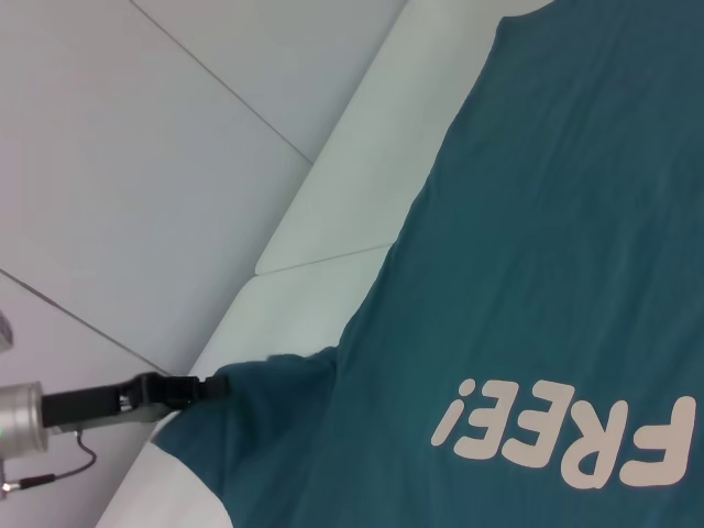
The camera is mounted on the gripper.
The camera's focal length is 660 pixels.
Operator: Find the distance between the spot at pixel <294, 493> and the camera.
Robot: 0.518 m.
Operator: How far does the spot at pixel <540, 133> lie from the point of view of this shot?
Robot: The depth is 0.575 m.
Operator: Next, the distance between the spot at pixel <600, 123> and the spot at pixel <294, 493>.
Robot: approx 0.372 m
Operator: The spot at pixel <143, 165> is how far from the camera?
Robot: Estimated at 0.894 m.
